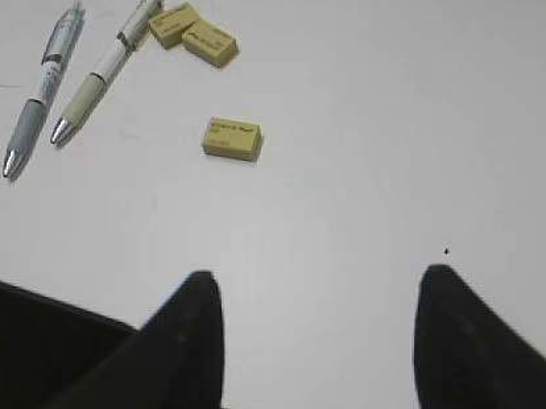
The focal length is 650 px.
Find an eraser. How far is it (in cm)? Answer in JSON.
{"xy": [236, 140], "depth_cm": 37.4}
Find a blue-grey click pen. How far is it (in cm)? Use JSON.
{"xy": [66, 32], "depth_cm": 42.5}
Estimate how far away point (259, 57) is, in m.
0.419
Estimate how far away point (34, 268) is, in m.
0.347
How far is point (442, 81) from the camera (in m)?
0.406
